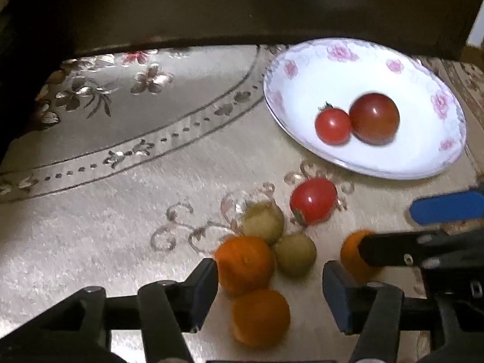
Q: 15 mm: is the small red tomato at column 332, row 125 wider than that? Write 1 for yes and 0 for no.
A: 1
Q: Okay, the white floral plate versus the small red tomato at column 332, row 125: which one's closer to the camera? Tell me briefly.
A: I'd say the small red tomato.
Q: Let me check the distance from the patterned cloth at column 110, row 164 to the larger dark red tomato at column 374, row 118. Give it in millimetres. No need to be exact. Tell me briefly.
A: Estimated: 204 mm.
